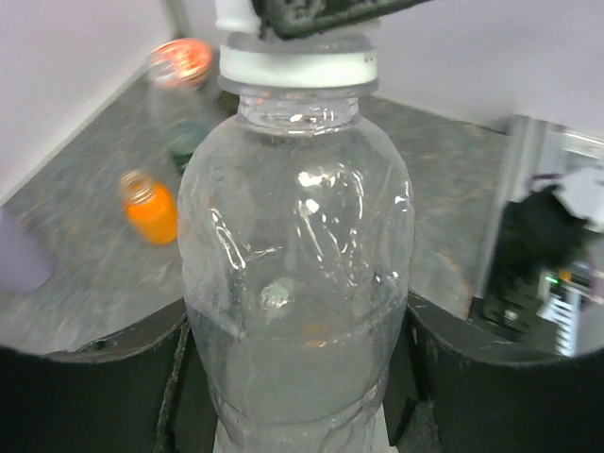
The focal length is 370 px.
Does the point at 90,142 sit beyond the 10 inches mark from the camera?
Yep.
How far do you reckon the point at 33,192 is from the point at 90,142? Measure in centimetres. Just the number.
12.5
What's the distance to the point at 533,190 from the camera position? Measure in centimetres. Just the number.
58.5
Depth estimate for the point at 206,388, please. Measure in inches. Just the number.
3.9
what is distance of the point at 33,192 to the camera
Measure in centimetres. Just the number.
59.0
